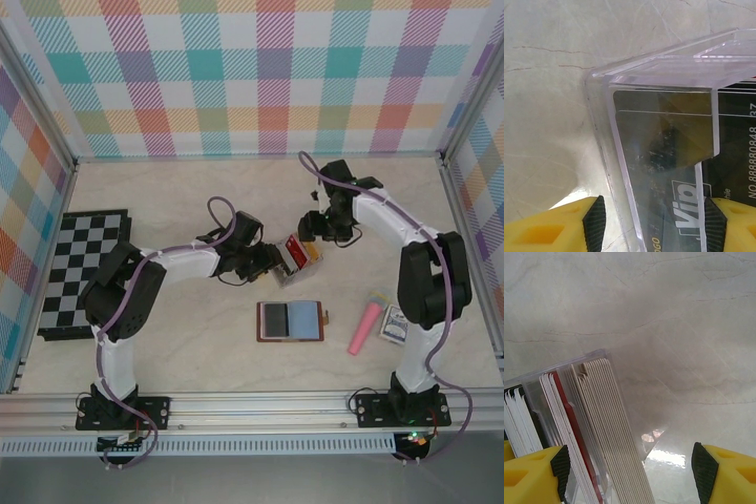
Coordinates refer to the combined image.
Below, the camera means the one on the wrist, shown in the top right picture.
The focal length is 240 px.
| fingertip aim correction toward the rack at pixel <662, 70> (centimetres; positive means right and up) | (0.3, 4.9) |
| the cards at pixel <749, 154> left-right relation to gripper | right |
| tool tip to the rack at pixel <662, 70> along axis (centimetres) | 1.9 |
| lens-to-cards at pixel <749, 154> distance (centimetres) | 7.4 |
